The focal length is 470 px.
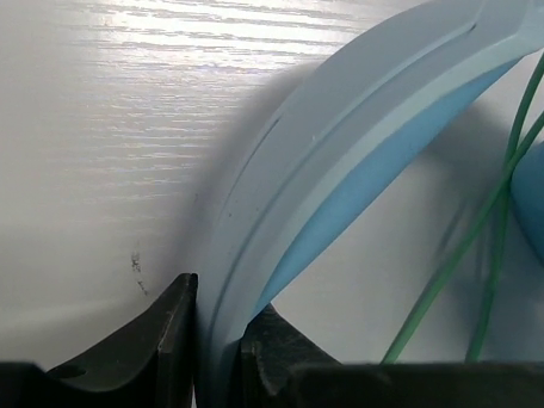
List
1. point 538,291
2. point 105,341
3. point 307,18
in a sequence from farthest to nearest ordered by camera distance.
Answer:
point 538,291
point 307,18
point 105,341

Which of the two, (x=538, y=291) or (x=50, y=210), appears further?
(x=538, y=291)

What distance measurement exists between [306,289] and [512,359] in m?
0.110

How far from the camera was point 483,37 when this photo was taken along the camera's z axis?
92 mm

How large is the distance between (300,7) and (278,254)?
0.098 meters

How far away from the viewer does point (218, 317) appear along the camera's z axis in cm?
9.7

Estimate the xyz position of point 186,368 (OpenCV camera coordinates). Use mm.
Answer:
(-20, 38, 104)

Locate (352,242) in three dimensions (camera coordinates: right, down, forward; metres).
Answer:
(0.029, 0.014, 0.173)

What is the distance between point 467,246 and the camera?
19.2 cm

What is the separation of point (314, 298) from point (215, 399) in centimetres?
7.4

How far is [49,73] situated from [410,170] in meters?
0.128

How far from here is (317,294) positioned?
169 mm

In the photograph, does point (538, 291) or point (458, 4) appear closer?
point (458, 4)

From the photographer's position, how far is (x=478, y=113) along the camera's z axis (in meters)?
0.190

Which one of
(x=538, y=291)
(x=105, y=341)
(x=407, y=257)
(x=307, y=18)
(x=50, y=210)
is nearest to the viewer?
(x=105, y=341)

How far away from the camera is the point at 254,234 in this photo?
9.4 cm

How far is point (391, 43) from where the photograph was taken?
102mm

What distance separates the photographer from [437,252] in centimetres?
18.9

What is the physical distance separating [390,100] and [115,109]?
0.269ft

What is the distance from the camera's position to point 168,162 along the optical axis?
0.143 metres

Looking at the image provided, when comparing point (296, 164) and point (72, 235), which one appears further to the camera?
point (72, 235)

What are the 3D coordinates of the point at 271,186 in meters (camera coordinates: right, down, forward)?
(0.000, -0.003, 0.096)

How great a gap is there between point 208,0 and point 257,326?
0.101 metres
